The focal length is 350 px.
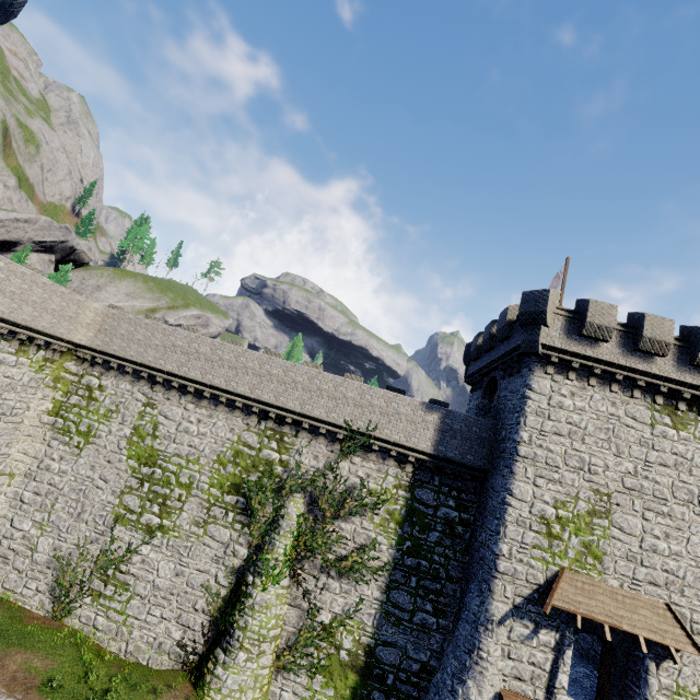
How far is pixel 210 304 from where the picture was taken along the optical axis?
72125 mm

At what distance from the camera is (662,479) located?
615 inches

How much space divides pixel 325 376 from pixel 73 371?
15.1 m

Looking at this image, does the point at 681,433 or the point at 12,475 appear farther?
the point at 12,475

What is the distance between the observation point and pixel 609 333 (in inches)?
647

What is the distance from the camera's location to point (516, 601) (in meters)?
14.6

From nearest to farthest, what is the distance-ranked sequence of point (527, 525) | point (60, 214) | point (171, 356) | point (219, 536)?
point (527, 525) → point (219, 536) → point (171, 356) → point (60, 214)

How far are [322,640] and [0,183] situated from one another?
276ft

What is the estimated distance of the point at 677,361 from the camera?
1641 centimetres

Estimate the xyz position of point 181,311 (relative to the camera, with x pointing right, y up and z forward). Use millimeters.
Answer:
(-29150, 6698, 60375)

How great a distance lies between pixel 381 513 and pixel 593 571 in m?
9.41

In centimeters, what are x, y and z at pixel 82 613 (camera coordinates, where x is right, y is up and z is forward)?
(-1355, -1333, 1773)

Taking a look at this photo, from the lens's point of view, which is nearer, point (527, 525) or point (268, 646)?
point (527, 525)

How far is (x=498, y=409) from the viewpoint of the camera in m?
19.5

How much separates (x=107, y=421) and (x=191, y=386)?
5272mm

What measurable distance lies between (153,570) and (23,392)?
11.9 m

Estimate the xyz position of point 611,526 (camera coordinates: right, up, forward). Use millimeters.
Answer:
(11390, -7681, 15219)

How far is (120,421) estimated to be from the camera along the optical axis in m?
20.1

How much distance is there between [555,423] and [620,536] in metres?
5.21

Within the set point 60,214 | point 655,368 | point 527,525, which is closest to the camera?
point 527,525

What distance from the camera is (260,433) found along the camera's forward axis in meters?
19.6

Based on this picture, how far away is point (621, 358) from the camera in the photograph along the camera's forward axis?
16.5 m

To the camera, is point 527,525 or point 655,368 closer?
point 527,525
